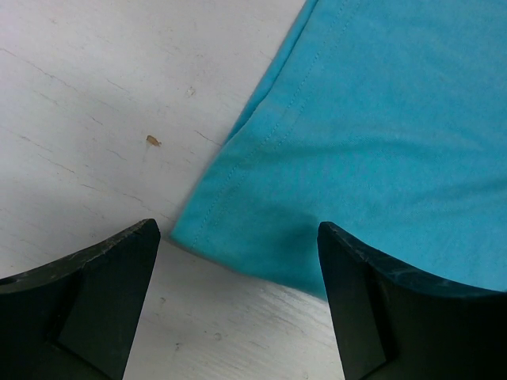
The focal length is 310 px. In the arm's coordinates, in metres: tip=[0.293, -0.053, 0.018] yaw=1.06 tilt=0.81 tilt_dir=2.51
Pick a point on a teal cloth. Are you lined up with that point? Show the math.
Teal cloth: pixel (370, 131)
Where the gripper would land if lowered vertically: (235, 226)
Error right in the image ≈ 0.067 m
Error up in the image ≈ 0.047 m
Image right, in the arm's axes = (cos(yaw), sin(yaw)) = (cos(1.06), sin(1.06)) = (0.489, 0.872)
Image up, in the arm's axes = (-sin(yaw), cos(yaw)) = (-0.872, 0.489)
Move = error right · image right + error up · image up = 0.067 · (0.489, 0.872) + 0.047 · (-0.872, 0.489) = (-0.008, 0.081) m
Goal = tip + move = (0.293, -0.053) + (-0.008, 0.081) = (0.285, 0.028) m
Distance to move = √((-0.008)² + 0.081²) = 0.081 m
Lined up (within 0.02 m)? 0.081 ≥ 0.02, so no
